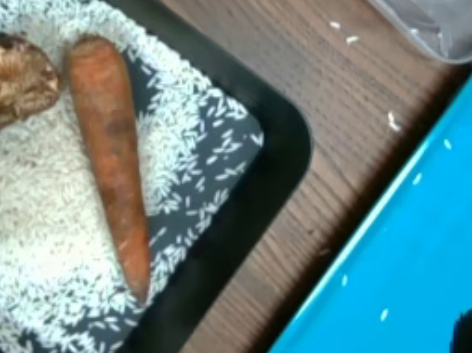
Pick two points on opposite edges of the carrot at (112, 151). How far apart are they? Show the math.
Actual size ≈ 12.6 cm
Edge pixels: (91, 37), (141, 303)
Apparent size = √((141 − 91)² + (303 − 37)²) = 271 px
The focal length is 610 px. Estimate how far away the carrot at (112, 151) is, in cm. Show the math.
Depth = focal length × actual size / apparent size = 610 × 12.6 / 271 = 28.4 cm
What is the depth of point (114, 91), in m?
0.263
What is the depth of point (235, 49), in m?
0.300
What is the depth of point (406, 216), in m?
0.317
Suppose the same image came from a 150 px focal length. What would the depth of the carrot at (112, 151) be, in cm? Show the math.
Depth = focal length × actual size / apparent size = 150 × 12.6 / 271 = 7.0 cm
